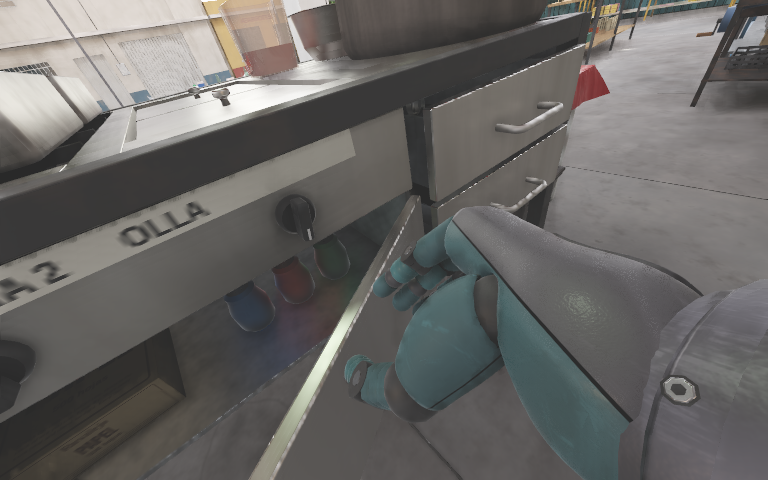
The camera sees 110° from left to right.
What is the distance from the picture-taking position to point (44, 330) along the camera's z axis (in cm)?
20.4

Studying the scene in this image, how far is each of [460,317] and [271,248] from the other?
0.258m

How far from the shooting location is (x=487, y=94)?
375mm

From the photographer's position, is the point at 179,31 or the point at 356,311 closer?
the point at 356,311

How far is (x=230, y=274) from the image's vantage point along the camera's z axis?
0.276 meters

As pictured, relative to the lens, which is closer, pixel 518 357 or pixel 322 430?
pixel 518 357

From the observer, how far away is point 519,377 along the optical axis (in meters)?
0.063

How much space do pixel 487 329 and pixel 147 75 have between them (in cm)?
1701.7

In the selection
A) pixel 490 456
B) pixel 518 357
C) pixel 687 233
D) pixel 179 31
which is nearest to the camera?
pixel 518 357

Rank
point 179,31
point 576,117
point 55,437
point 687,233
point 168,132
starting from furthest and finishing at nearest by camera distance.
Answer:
point 179,31 > point 576,117 > point 687,233 > point 55,437 > point 168,132

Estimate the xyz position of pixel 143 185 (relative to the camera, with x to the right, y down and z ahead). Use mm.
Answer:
(-181, -41, 204)

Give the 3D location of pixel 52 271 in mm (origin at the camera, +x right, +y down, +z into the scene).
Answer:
(-237, 23, 194)

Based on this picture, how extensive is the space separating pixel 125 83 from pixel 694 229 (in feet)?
55.942

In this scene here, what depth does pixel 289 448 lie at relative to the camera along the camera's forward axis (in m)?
0.169

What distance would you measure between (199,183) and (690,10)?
476.10 inches

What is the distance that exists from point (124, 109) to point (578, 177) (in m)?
2.297

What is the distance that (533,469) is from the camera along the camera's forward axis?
0.756 metres

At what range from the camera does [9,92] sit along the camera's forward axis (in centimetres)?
24.8

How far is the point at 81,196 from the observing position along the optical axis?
0.612 feet

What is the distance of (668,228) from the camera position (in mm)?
1359

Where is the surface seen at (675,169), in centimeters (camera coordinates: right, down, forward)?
(186.7, -45.1, 173.7)

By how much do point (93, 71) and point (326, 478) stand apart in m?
16.900
